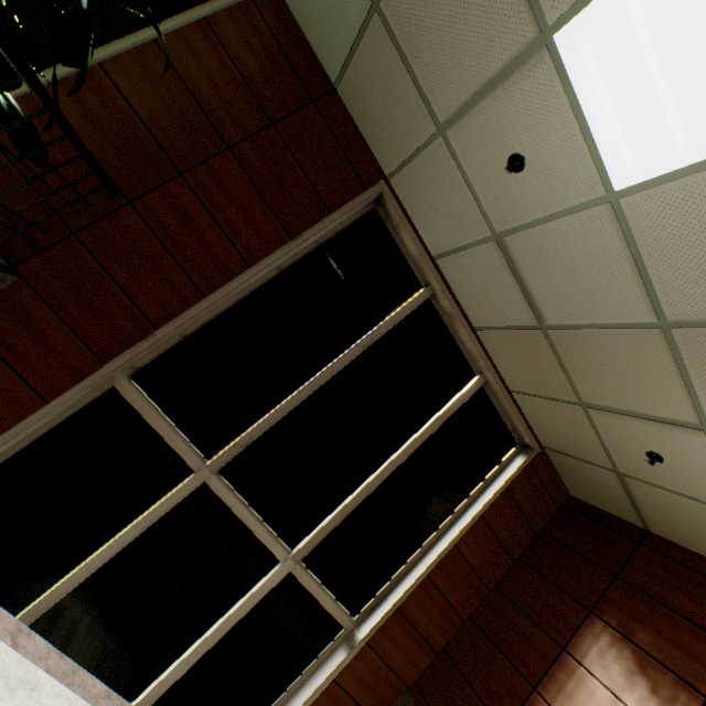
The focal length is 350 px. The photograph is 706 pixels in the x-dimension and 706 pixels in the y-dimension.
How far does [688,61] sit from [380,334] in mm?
2940

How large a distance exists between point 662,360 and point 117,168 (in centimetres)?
462

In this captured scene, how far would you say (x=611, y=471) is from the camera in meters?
4.02

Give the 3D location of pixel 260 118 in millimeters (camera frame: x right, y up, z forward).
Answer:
(-874, 2223, 3348)

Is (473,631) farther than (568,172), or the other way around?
(473,631)

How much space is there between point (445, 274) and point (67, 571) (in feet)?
15.4

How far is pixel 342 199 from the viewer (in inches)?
145

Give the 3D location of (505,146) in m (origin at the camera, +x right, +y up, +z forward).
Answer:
(1.11, 1.50, 2.57)

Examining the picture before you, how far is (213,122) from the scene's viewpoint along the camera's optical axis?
10.5 feet

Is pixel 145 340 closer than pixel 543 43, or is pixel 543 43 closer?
pixel 543 43

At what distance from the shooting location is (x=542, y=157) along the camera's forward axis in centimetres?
242

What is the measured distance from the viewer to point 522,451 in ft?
16.0

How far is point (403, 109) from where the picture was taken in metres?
3.08

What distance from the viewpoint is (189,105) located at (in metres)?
3.13

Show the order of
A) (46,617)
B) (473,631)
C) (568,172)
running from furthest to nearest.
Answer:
(473,631) > (46,617) > (568,172)

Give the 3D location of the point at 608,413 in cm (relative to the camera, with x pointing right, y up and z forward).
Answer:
(251, -59, 347)

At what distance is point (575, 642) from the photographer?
3752 millimetres

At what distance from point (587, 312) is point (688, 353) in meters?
0.70

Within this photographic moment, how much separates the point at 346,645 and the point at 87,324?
4304 millimetres

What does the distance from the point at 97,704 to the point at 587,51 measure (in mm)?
5763

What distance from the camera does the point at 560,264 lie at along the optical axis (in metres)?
2.83

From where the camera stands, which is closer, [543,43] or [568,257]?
[543,43]

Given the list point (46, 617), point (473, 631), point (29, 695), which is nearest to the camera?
point (29, 695)
